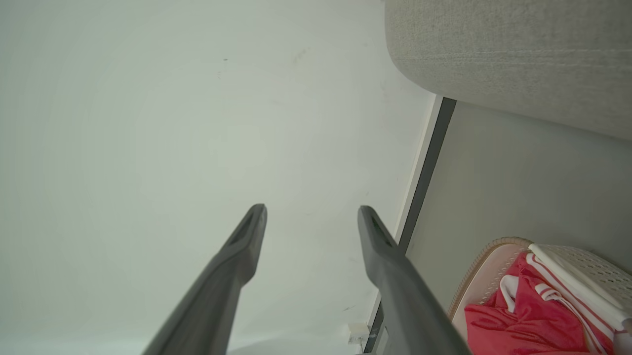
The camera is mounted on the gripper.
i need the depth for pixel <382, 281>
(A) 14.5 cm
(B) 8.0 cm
(B)
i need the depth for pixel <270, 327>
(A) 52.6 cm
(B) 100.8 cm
(B)
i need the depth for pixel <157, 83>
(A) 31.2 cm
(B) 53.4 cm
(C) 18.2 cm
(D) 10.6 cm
(B)
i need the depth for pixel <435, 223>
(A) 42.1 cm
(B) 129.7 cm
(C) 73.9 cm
(C)
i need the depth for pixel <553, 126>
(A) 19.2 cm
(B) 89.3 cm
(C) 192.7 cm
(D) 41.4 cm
(D)
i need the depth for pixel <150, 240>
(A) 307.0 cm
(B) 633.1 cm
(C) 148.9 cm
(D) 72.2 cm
(D)
